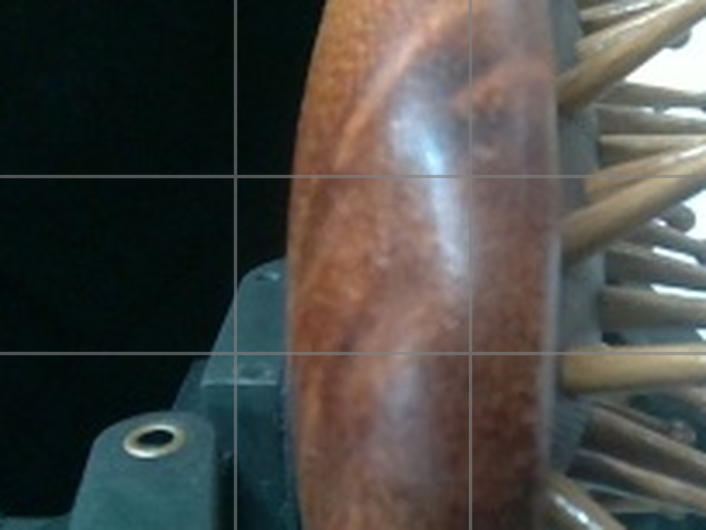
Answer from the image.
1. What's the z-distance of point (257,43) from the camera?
I'd estimate 4.0 ft.
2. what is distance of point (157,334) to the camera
4.1 ft or so.
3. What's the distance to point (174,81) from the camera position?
Maybe 3.9 ft.
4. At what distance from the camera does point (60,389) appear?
It's about 3.9 ft away.
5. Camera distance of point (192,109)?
Estimated at 3.9 ft.
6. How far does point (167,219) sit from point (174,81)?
I get 0.7 ft.
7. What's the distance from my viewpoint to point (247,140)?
The camera is 4.1 ft from point (247,140).
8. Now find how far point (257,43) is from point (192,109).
Straight line: 0.5 ft.
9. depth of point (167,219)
Maybe 4.0 ft.
